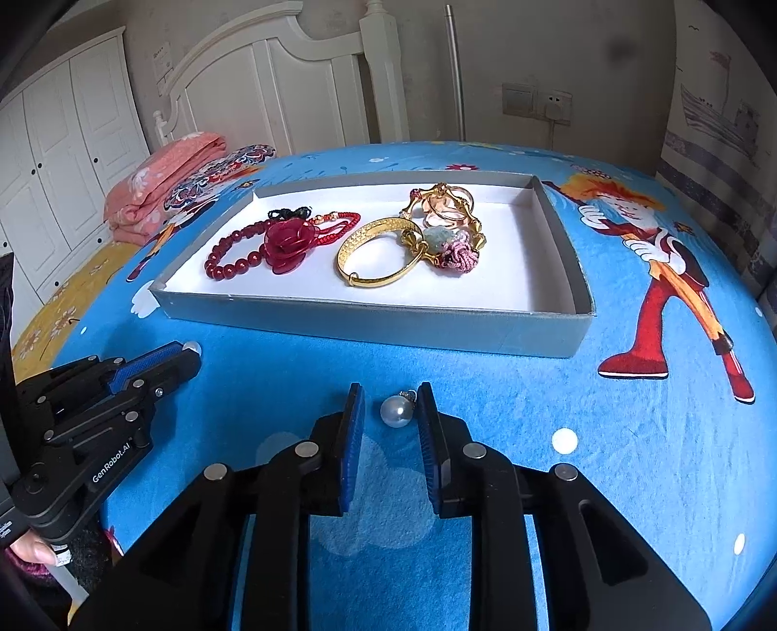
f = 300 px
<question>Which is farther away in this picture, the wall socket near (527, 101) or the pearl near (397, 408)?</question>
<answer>The wall socket</answer>
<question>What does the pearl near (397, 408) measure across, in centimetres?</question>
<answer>1.4 centimetres</answer>
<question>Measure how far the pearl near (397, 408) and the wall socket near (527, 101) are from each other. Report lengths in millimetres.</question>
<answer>772 millimetres</answer>
